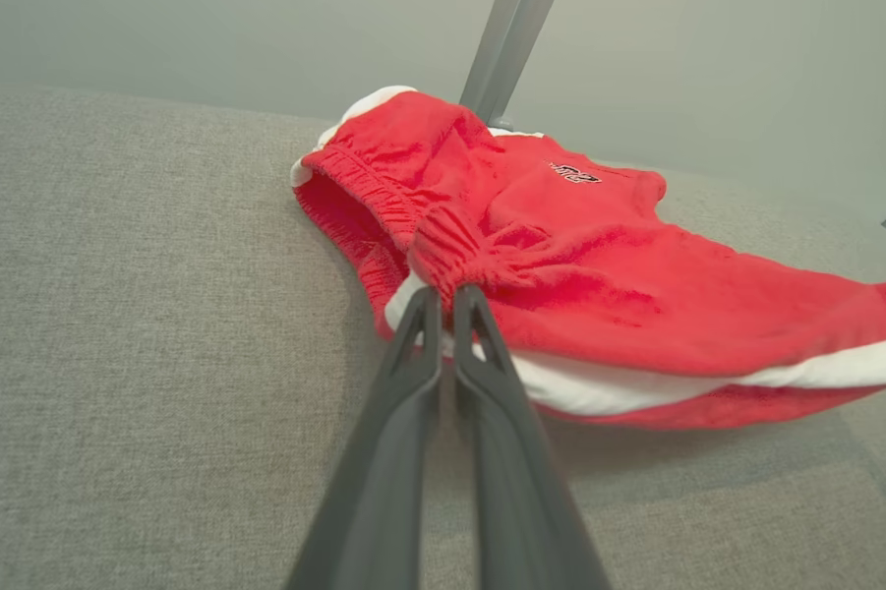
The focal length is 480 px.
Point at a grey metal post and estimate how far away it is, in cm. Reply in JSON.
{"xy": [518, 15], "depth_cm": 59.2}
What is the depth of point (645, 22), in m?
0.63
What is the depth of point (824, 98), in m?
0.77
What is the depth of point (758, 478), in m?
0.23
